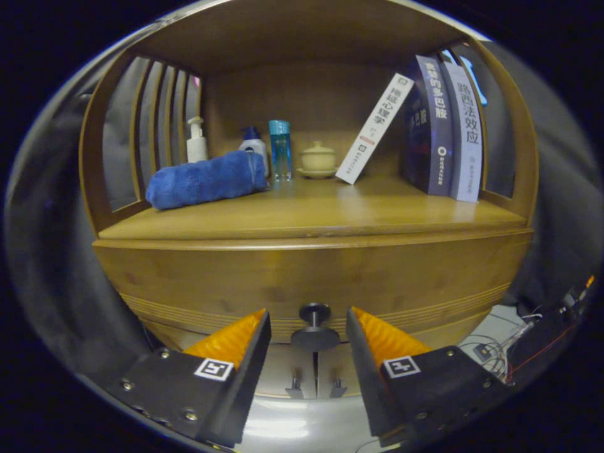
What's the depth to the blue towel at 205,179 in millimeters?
241
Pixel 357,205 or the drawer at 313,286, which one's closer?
drawer at 313,286
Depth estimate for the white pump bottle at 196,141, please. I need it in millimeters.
361
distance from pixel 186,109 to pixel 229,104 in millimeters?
110
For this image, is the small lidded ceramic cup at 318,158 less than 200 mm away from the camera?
Nope.
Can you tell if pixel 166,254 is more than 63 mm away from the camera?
Yep.
